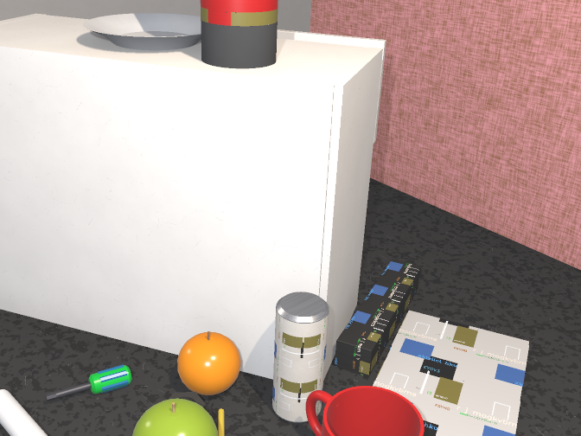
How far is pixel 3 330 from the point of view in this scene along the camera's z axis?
31.65 inches

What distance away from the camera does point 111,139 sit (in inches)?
26.79

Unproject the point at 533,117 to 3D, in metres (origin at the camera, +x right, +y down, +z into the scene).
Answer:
(0.372, -0.155, 1.001)

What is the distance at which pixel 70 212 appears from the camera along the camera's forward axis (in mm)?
739

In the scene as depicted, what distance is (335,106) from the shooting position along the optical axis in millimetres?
591

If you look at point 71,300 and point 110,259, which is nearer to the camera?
point 110,259

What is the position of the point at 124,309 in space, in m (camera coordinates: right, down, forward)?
(-0.198, 0.109, 0.774)

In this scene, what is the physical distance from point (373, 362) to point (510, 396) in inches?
6.08

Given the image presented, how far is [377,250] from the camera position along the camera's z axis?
103.4cm

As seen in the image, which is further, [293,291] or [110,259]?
[110,259]

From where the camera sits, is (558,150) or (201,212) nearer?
(201,212)

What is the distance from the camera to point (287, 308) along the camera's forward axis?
63.7cm

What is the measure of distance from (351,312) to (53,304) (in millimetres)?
382

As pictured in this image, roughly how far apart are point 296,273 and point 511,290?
0.414 meters

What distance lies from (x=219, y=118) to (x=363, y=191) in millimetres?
228

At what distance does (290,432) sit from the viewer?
0.671 m

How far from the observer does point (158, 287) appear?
2.438ft

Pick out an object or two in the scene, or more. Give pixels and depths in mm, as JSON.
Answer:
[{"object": "box", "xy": [377, 318], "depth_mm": 795}, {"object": "plate", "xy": [148, 28], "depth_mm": 764}, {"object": "book", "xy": [456, 375], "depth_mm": 750}, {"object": "screwdriver", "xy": [99, 382], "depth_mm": 699}]
